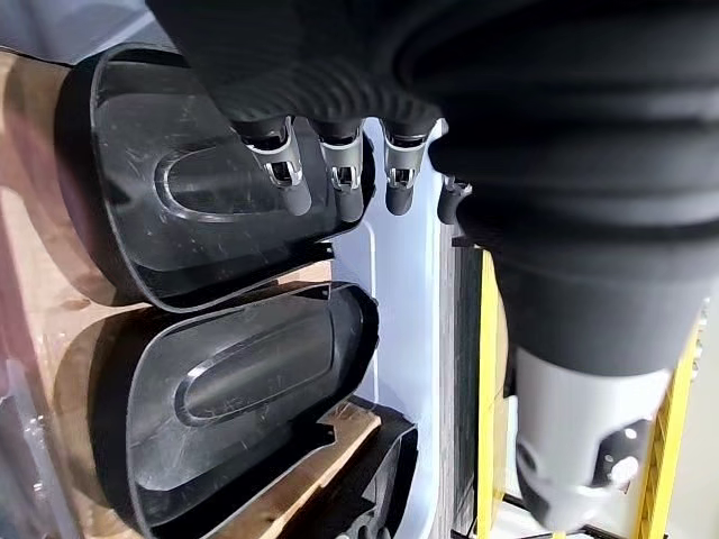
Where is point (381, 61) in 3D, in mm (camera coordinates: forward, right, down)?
(64, 3, -42)

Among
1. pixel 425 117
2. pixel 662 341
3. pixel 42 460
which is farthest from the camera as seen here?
pixel 42 460

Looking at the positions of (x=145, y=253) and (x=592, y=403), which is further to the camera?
(x=145, y=253)

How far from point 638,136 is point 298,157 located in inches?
5.13

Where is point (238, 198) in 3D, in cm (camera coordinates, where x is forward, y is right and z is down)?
(31.8, -11.6, -8.3)

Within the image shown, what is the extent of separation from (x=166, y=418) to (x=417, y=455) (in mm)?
303

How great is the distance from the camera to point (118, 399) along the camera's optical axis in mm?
224

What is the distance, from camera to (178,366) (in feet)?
0.955

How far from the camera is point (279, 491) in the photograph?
1.076ft

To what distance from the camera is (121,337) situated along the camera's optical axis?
24.9 cm

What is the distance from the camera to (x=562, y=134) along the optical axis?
4.8 centimetres

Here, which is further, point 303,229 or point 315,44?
point 303,229

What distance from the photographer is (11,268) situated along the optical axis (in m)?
0.211

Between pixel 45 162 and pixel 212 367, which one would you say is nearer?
pixel 45 162

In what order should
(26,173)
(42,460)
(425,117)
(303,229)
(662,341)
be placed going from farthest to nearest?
(303,229) > (42,460) > (26,173) > (425,117) > (662,341)

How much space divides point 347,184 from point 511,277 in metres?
0.124

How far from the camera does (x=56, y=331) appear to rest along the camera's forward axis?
0.228 m

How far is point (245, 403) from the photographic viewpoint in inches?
13.36

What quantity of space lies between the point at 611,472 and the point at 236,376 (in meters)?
0.324

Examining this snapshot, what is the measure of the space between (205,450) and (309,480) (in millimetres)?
104

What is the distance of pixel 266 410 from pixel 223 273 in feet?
0.483

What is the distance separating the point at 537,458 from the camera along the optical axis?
69 mm

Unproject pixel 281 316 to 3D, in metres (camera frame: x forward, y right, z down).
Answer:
(0.373, -0.091, 0.028)
